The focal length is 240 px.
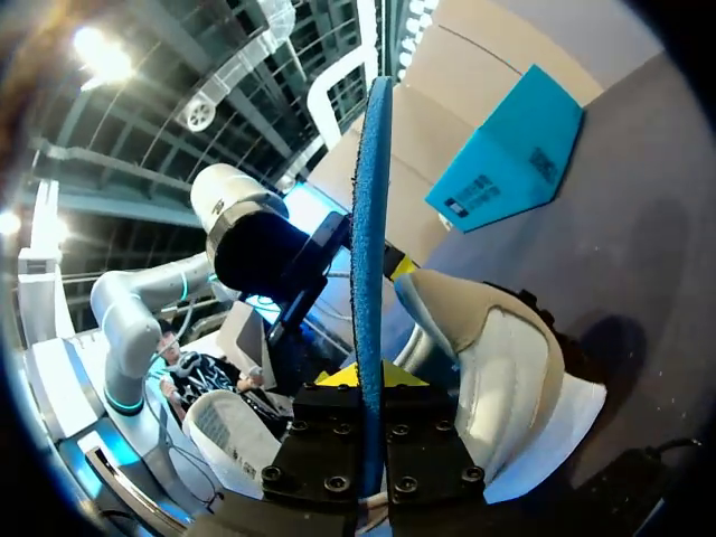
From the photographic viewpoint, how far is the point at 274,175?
18.473 ft

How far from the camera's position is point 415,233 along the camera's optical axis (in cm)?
196.4

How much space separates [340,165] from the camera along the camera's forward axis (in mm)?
1922

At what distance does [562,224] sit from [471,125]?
7.359ft

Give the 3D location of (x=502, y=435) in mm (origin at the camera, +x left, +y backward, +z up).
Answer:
(-46, -61, -58)

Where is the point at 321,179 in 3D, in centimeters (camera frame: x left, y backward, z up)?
(46.6, -194.6, 85.2)

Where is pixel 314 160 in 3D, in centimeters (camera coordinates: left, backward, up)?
(159.5, -570.7, 310.1)

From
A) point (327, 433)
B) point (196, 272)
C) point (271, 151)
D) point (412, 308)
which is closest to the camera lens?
point (327, 433)

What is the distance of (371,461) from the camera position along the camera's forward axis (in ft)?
0.233

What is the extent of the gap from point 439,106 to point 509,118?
214.4cm

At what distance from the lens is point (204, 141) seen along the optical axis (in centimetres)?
341.1

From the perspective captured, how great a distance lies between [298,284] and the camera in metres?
0.194

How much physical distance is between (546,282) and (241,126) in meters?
5.889

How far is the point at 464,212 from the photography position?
0.481 metres

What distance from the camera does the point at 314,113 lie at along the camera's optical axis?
4.222 meters

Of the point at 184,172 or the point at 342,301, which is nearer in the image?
the point at 342,301

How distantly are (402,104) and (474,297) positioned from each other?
2.386m

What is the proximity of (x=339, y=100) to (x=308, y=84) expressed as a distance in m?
1.351

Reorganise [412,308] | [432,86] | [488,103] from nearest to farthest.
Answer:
[412,308] < [488,103] < [432,86]

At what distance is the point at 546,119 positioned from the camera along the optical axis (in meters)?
0.237

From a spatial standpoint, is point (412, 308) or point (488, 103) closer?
point (412, 308)

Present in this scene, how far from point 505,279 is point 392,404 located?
0.807ft

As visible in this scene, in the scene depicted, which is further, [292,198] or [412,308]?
[292,198]
